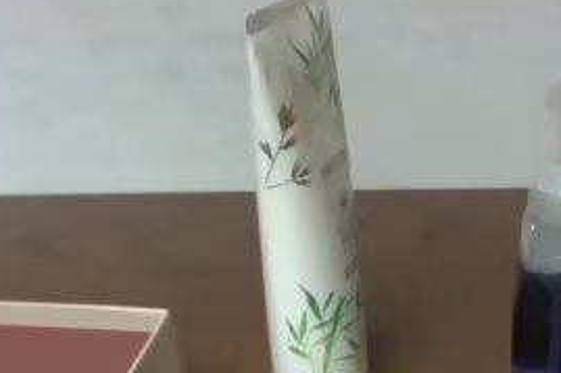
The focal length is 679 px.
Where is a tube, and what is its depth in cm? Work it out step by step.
Position in the image: (311, 219)
Edges: (259, 219), (352, 210)
Apparent size = √((352 - 259)² + (219 - 210)²) = 93 px
Actual size ≈ 4.1 cm
Distance = focal length · actual size / apparent size = 679 · 4.1 / 93 = 29.9 cm
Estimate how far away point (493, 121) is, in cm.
57.2
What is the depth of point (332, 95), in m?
0.283
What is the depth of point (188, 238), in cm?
55.7
